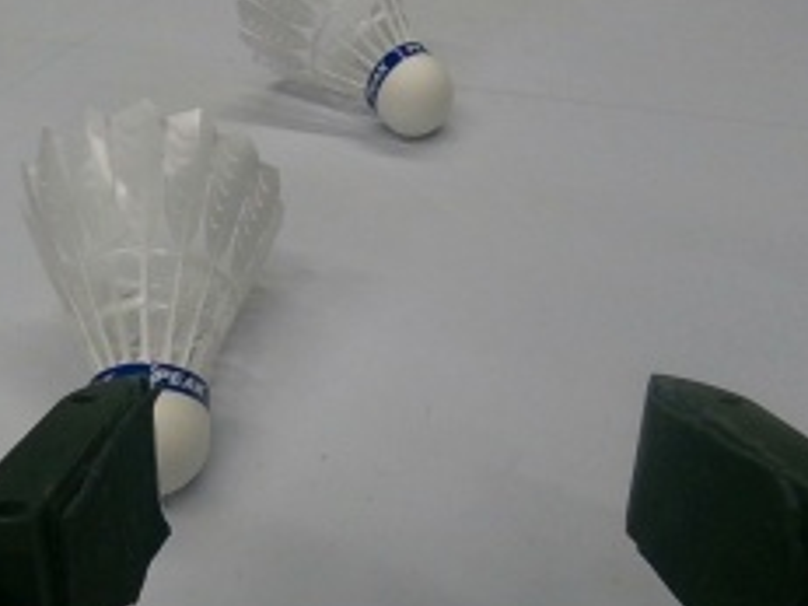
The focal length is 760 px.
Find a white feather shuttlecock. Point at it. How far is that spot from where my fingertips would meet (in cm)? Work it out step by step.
Where the fingertips would meet: at (394, 450), depth ~ 11.2 cm
White feather shuttlecock: at (152, 187), depth ~ 16.4 cm
Forward = object depth - fingertip depth = 16.4 - 11.2 = 5.2 cm
Right of the fingertips ~ -4.8 cm
Down from the fingertips ~ -5.4 cm
Straight-line distance = sqrt(forward**2 + right**2 + down**2) = sqrt(5.2**2 + (-4.8)**2 + (-5.4)**2) = 8.9 cm
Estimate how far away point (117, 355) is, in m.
0.156
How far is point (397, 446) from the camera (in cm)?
16.8
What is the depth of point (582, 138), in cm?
24.7
